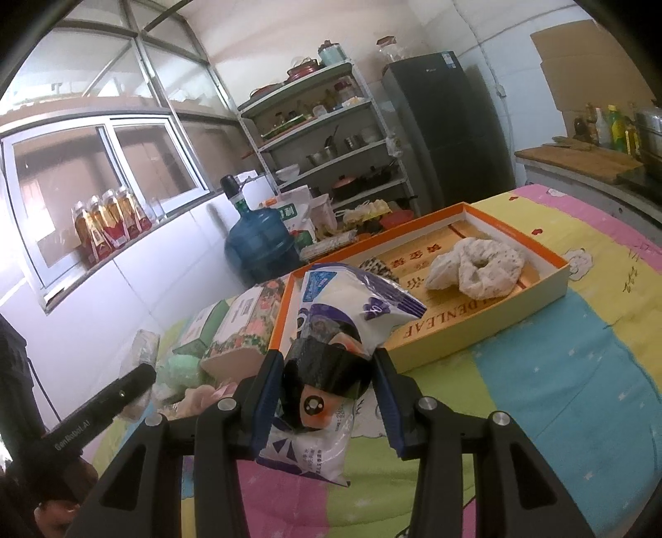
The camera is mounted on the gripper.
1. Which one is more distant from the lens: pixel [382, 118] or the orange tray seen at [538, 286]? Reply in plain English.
The more distant is pixel [382, 118].
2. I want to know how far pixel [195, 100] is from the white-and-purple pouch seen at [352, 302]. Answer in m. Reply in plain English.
That's roughly 2.17 meters.
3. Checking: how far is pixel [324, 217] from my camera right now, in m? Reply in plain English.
Its depth is about 1.46 meters.
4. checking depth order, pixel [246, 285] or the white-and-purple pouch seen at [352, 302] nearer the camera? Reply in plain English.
I'd say the white-and-purple pouch seen at [352, 302].
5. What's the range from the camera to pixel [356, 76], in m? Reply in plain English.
That's 1.58 meters.
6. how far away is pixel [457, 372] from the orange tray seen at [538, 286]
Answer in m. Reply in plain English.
That's roughly 0.10 meters.
